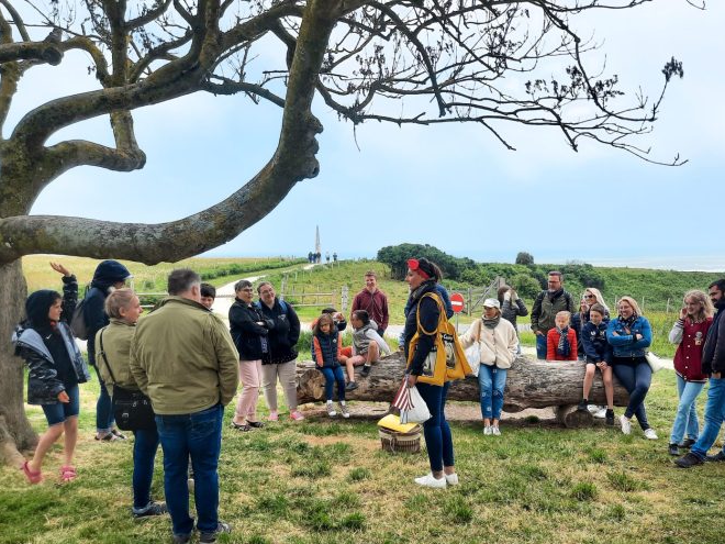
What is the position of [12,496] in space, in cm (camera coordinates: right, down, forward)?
(-314, 201, 490)

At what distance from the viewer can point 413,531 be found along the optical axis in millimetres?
4250

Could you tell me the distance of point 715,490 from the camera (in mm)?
5035

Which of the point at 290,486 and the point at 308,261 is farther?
the point at 308,261

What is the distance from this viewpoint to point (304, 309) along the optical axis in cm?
2775

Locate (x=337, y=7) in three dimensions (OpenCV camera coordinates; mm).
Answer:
(-184, -1969, 4063)

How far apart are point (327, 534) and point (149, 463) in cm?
151

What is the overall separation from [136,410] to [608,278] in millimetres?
50970

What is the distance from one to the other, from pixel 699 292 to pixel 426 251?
3565 centimetres

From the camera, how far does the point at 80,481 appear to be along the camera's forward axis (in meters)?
5.27

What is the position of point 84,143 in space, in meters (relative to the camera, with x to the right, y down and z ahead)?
(-3.38, -1.56, 6.62)

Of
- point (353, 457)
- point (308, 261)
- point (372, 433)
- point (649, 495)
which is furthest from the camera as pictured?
point (308, 261)

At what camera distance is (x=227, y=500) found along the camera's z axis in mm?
4859

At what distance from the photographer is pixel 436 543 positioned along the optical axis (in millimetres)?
4070

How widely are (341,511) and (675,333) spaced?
4453 mm

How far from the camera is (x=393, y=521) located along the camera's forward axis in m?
4.43

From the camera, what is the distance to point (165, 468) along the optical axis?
3848mm

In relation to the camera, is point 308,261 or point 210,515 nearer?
point 210,515

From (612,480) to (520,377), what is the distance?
8.05 ft

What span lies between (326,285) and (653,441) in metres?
29.8

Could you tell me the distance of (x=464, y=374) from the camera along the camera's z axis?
509 cm

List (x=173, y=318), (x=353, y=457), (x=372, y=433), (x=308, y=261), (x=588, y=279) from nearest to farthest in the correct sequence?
(x=173, y=318), (x=353, y=457), (x=372, y=433), (x=588, y=279), (x=308, y=261)

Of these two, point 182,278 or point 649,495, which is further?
point 649,495
